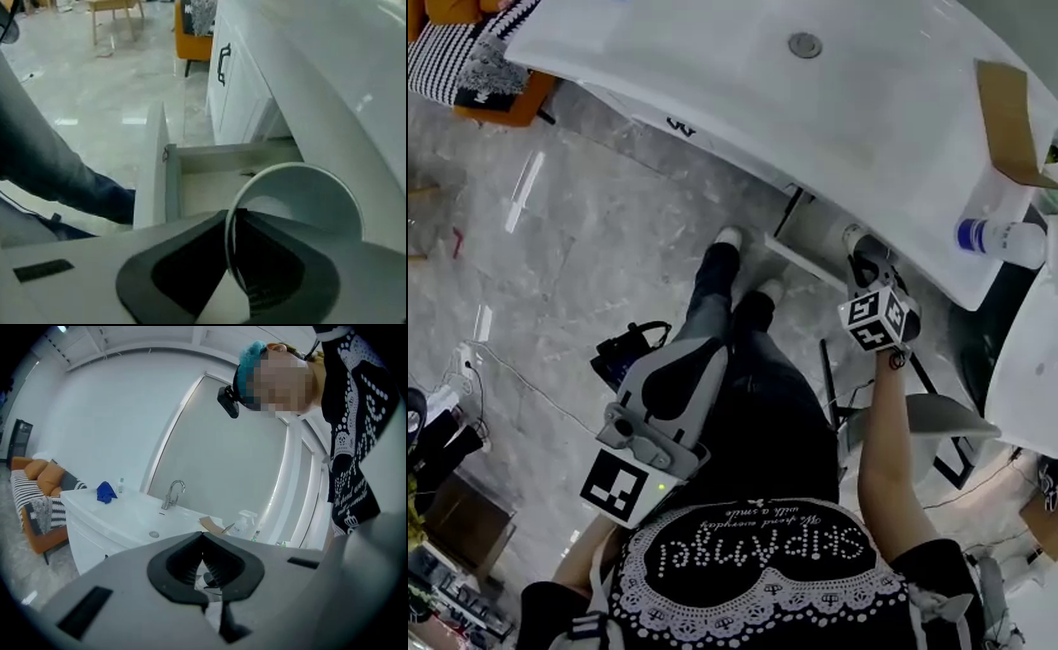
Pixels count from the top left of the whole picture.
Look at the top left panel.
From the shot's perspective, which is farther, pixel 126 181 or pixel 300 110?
pixel 126 181

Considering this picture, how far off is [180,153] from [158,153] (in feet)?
0.248

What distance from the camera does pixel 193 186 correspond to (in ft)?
0.962

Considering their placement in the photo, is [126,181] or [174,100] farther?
[174,100]

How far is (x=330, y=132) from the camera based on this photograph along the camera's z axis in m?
0.117

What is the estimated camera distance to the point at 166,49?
141.6 cm

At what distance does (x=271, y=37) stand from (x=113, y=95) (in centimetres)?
118.8

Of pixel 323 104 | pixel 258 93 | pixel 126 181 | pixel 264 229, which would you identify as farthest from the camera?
pixel 126 181

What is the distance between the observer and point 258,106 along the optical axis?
26.1 centimetres

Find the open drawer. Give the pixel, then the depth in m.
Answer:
[214, 163], 0.281 m

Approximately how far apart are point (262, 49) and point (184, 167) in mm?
219

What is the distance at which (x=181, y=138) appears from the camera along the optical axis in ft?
3.200

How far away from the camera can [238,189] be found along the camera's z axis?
290mm

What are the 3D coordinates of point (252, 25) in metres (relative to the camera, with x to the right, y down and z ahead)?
(0.081, -0.239, 0.246)

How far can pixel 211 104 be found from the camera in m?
0.806

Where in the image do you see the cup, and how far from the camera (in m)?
[303, 197], 0.114 m

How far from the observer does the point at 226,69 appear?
46.7 cm

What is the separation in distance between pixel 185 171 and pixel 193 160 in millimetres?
32

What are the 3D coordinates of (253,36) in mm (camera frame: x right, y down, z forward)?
(82, -214, 247)
